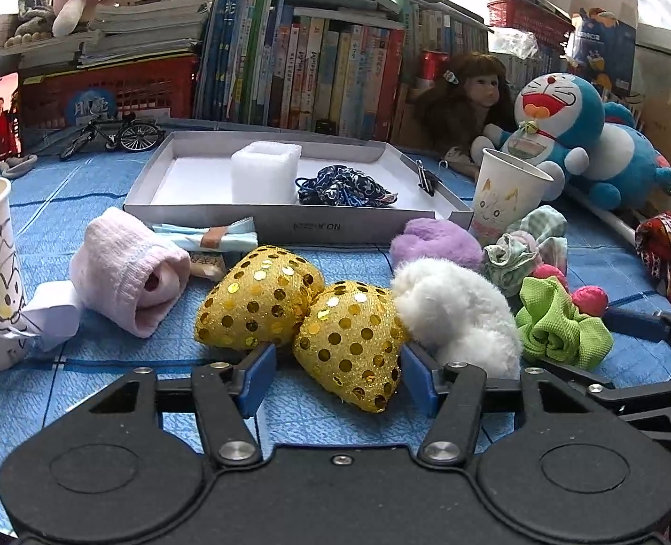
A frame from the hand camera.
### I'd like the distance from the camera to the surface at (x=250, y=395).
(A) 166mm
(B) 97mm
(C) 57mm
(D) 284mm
B

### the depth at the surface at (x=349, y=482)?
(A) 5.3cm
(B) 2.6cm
A

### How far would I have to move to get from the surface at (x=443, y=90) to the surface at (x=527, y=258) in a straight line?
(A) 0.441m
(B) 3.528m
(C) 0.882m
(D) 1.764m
A

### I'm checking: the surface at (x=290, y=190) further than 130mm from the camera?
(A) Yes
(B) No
A

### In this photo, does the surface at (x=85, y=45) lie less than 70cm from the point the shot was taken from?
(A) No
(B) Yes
B

